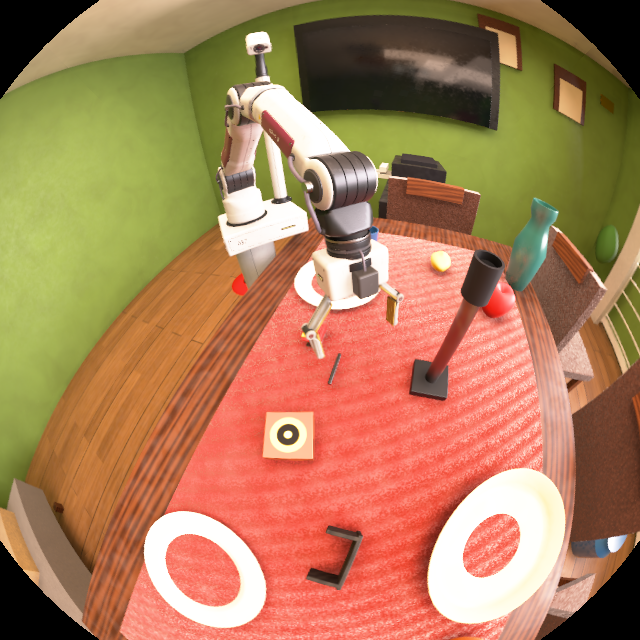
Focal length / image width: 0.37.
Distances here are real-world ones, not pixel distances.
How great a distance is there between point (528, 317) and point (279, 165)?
104.5 centimetres

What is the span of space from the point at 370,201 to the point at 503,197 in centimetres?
152.8

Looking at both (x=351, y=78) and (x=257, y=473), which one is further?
(x=351, y=78)

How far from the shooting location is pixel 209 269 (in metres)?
2.234

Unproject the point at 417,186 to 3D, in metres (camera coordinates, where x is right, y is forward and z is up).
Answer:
(0.455, 0.905, 0.623)

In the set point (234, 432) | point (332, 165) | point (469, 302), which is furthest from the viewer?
point (234, 432)

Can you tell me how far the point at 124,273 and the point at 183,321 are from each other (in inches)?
44.43

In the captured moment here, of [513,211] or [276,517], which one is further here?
[513,211]

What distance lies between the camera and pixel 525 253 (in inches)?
20.27

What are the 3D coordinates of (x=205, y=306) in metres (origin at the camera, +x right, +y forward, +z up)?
(-0.977, 1.835, 0.115)

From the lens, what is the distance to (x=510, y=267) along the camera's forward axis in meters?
0.603

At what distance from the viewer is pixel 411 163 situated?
127.2 centimetres

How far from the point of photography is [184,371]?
140.1 cm

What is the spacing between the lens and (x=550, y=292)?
66.9 cm

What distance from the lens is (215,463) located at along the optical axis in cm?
36.1

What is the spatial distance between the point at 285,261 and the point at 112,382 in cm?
182.1

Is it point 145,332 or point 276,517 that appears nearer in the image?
point 276,517

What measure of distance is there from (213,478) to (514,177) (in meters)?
3.031

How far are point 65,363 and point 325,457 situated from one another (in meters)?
2.683

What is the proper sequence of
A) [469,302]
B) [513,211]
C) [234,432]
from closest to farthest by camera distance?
[469,302]
[234,432]
[513,211]

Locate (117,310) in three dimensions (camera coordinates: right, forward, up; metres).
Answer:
(-2.218, 1.889, 0.104)

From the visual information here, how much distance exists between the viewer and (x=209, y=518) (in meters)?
0.277

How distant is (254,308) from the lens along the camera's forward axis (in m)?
0.652
